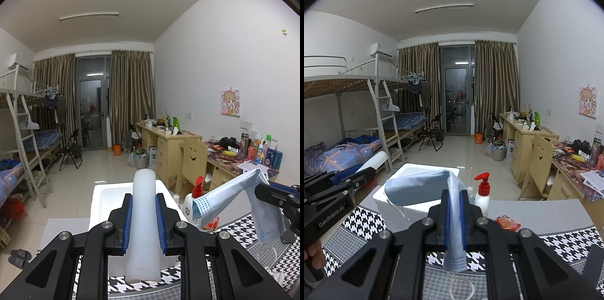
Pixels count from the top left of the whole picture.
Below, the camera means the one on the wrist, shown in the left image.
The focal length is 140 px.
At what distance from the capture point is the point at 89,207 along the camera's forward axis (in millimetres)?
1488

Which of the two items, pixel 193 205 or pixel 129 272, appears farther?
pixel 193 205

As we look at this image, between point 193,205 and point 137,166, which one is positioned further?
point 137,166

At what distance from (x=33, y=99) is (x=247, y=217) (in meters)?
3.125

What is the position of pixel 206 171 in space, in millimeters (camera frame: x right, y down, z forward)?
(493, 176, 1151)

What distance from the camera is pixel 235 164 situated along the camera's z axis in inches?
36.14

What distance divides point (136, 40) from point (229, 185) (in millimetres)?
4207

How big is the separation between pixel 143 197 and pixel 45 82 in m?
4.101

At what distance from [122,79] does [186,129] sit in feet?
7.104

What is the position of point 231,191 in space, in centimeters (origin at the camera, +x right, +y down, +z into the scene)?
(8.2, 4.0, 12.0)

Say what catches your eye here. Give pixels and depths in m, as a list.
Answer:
- white foam tube (143,221): 0.092 m

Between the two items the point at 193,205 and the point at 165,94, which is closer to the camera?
the point at 193,205

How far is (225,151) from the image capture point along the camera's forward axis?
113.4cm

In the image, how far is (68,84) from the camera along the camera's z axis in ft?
9.384

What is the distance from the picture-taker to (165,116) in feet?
9.471

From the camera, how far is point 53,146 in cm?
254.4

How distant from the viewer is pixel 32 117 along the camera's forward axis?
2.693m

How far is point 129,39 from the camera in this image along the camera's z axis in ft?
9.528
